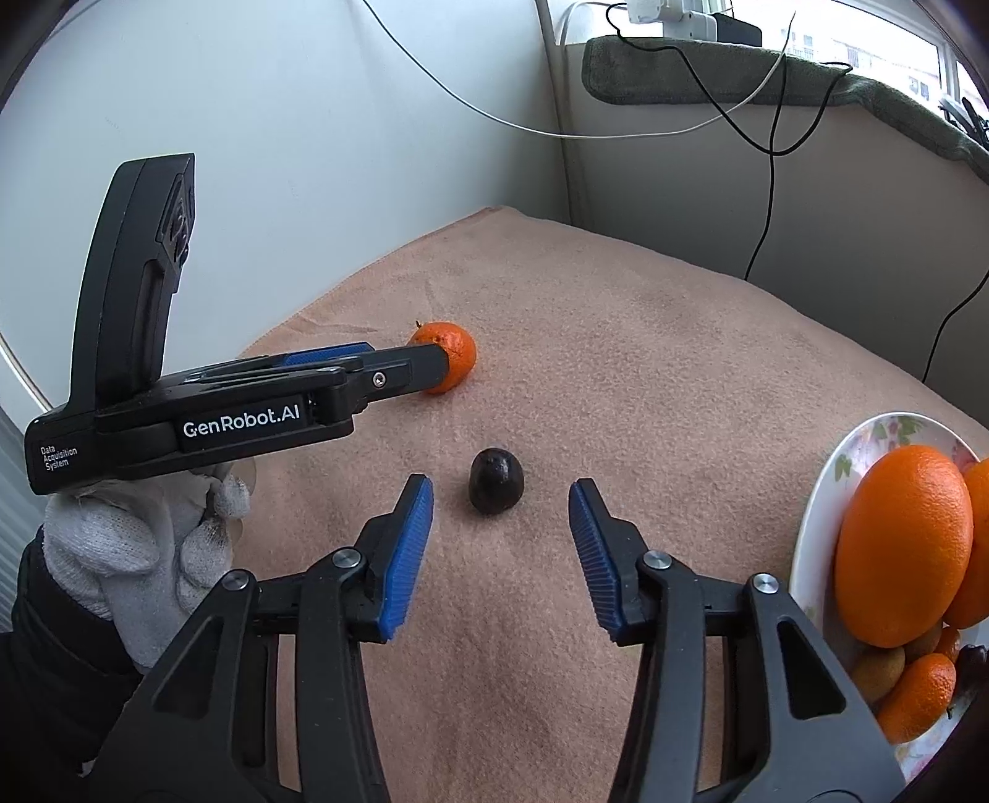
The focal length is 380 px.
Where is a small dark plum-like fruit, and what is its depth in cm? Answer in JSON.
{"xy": [497, 480], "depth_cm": 15.4}
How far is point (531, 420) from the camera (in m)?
0.193
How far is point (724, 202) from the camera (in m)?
0.308
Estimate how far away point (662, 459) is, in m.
0.161
